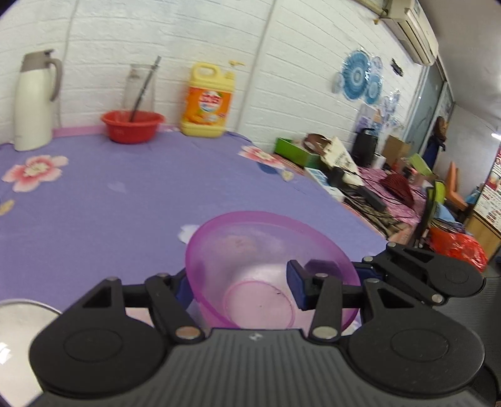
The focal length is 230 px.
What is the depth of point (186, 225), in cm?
32.5
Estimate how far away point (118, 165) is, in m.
0.416
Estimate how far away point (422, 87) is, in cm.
160.7
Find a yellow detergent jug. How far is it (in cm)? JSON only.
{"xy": [209, 94], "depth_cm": 63.6}
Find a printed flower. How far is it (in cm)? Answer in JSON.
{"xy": [253, 153], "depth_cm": 68.4}
